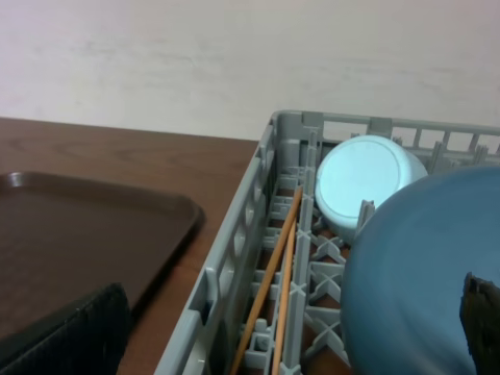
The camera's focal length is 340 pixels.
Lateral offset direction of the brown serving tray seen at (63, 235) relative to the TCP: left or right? left
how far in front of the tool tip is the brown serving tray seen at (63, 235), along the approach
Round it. 24 centimeters
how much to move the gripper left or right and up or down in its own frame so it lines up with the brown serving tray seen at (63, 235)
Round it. left: 25 centimeters, then down: 13 centimeters
